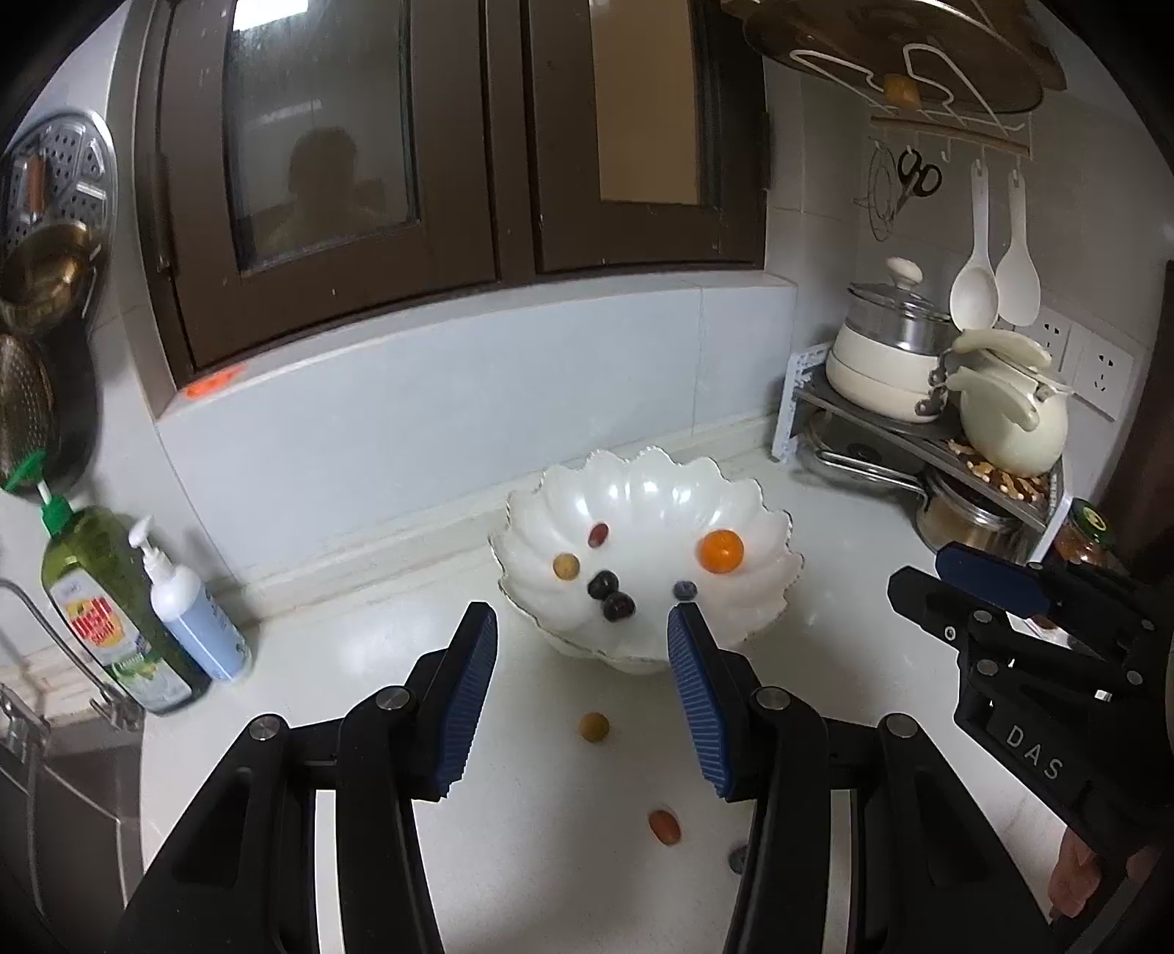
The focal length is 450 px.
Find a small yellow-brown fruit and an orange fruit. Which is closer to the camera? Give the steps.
Small yellow-brown fruit: at (593, 727), depth ≈ 30.2 cm
Orange fruit: at (721, 551), depth ≈ 41.7 cm
Compare the depths: 30.2 < 41.7
Closer to the camera: small yellow-brown fruit
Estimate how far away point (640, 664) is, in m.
0.29
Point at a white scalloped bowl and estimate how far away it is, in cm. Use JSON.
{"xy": [646, 500], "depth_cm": 50.2}
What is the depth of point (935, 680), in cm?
30.3
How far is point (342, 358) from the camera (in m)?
0.33
